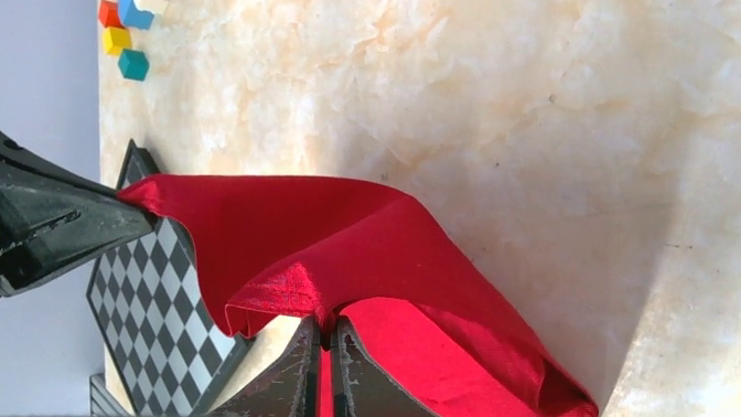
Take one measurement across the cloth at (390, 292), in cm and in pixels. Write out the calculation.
Real span ≈ 23.5 cm
Edges: (126, 188), (549, 355)
Span in pixels = √((549 − 126)² + (355 − 188)²) = 455 px
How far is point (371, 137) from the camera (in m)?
0.356
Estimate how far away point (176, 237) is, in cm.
53.8
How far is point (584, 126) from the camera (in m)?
0.255
